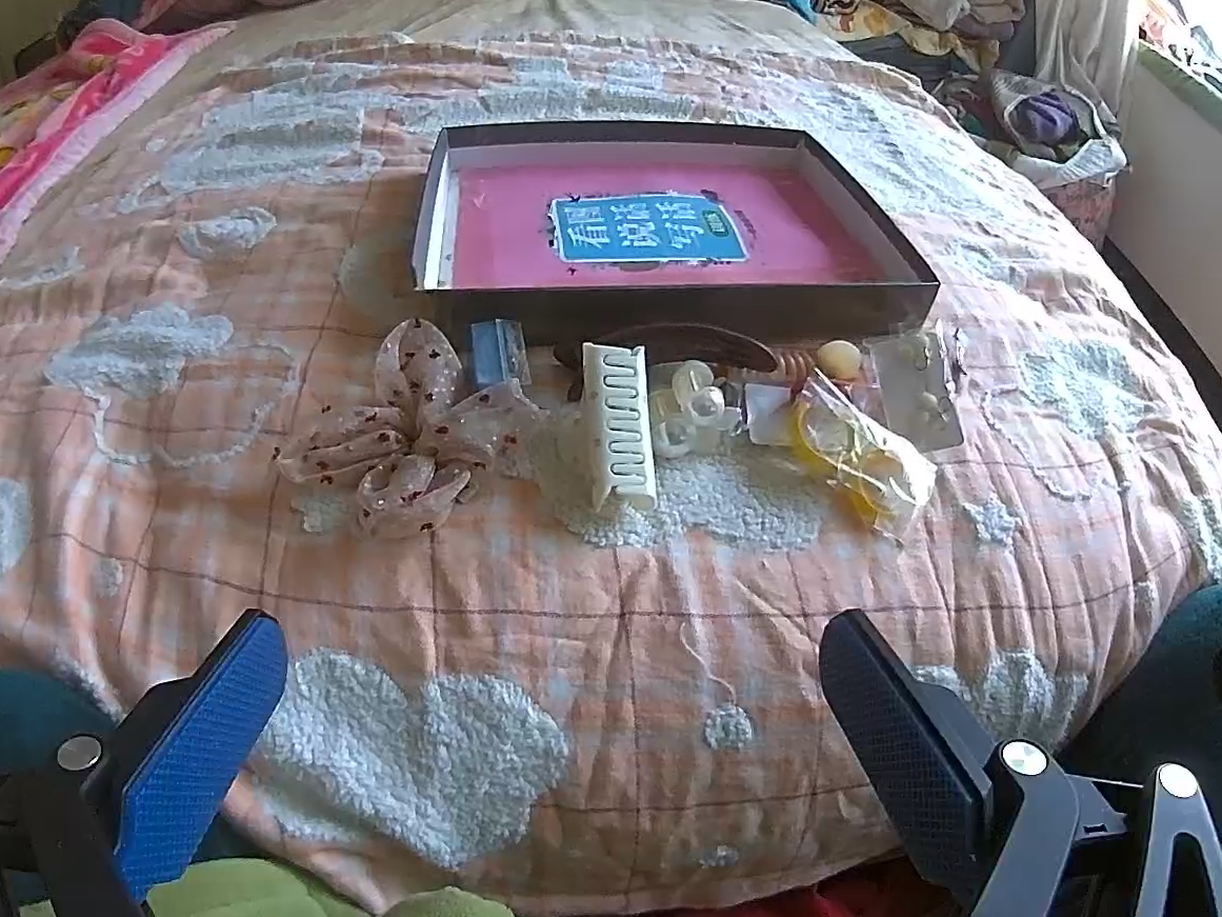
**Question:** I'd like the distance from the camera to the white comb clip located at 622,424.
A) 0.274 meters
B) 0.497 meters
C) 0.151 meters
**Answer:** A

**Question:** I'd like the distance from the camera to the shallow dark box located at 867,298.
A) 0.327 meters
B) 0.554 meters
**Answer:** A

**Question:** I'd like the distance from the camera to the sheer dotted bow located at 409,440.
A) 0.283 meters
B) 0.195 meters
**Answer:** A

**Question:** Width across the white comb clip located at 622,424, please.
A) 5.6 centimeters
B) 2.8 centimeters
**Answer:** B

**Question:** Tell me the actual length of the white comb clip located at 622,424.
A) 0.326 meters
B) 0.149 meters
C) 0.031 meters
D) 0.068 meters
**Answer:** D

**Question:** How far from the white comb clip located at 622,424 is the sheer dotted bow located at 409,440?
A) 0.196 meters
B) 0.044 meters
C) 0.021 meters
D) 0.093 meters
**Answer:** D

